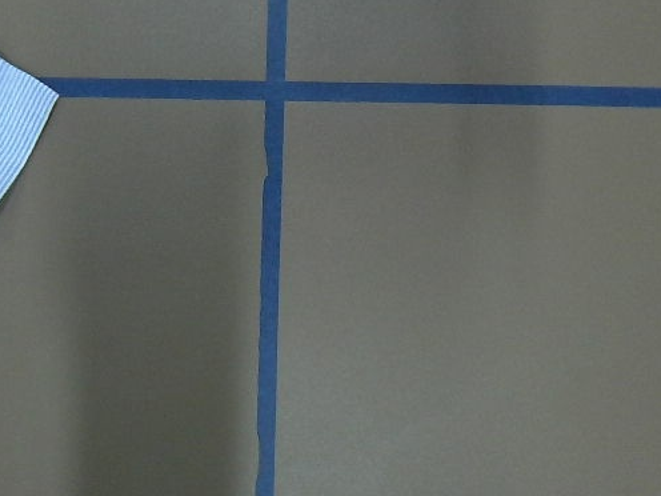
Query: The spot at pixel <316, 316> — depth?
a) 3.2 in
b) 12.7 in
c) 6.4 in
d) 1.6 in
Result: b)
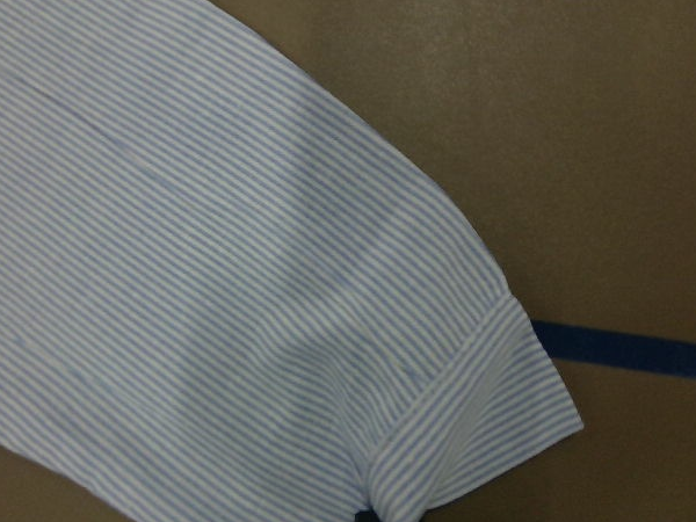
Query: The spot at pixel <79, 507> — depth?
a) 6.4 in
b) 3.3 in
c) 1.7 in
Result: a)
